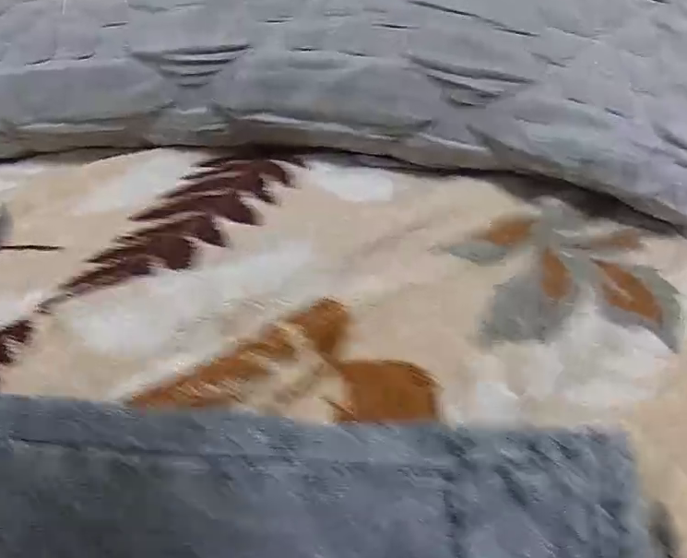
Q: Please tell me the depth of the spot at (568,41) as seen from the camera. In cm, please. Roughly is fine.
A: approximately 26 centimetres
Q: Quick one: the spot at (218,362) nearer the lens than the spot at (135,94)? True or false?
A: true
Q: I want to know how far the spot at (152,338) is from the camera. In cm, please. Roughly is fine.
A: approximately 20 centimetres
Q: What distance is the spot at (337,89) from the camera at (cm)? Roughly is fine.
A: approximately 27 centimetres
Q: Find the depth of the spot at (295,20). In cm, please. Roughly is fine.
A: approximately 26 centimetres
Q: Now find how far the spot at (295,20) is from the spot at (135,94). In cm, please. Roughly is fine.
A: approximately 9 centimetres
